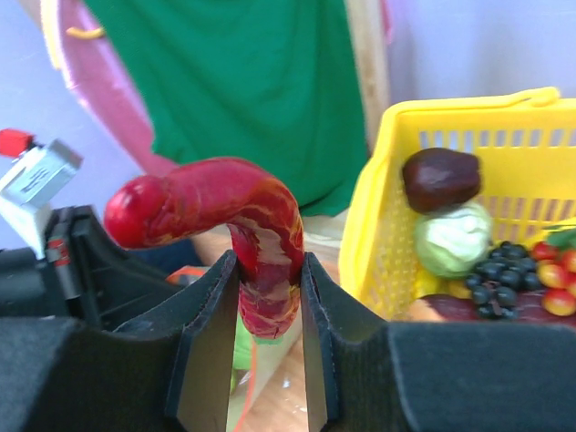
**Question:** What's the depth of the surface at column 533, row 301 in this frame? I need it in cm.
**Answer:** 35.7cm

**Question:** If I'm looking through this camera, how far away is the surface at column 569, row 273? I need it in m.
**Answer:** 0.345m

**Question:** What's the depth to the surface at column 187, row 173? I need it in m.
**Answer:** 0.084m

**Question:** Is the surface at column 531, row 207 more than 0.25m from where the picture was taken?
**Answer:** yes

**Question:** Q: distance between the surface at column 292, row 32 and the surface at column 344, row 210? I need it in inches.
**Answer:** 12.1in

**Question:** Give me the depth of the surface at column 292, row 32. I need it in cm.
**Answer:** 42.3cm

